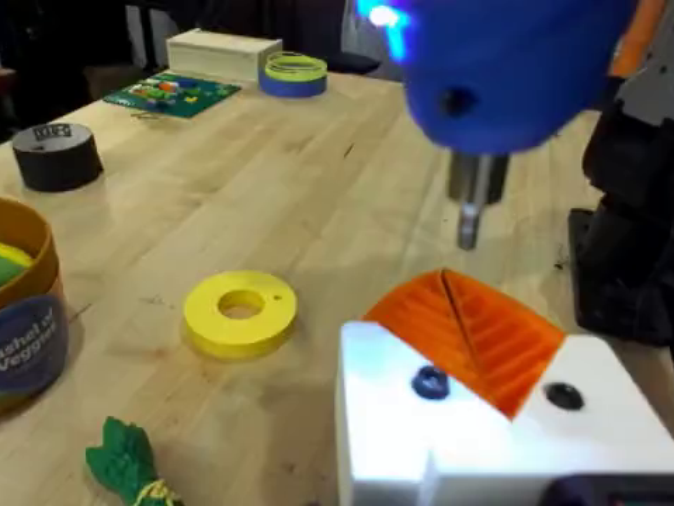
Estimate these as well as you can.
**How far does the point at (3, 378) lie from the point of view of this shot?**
I'd estimate 11.9 inches.

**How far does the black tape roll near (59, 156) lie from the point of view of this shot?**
I'd estimate 21.4 inches.

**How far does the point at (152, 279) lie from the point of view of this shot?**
I'd estimate 17.6 inches.

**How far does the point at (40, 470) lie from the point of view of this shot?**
I'd estimate 11.6 inches.

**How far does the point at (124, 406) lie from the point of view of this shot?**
I'd estimate 13.2 inches.

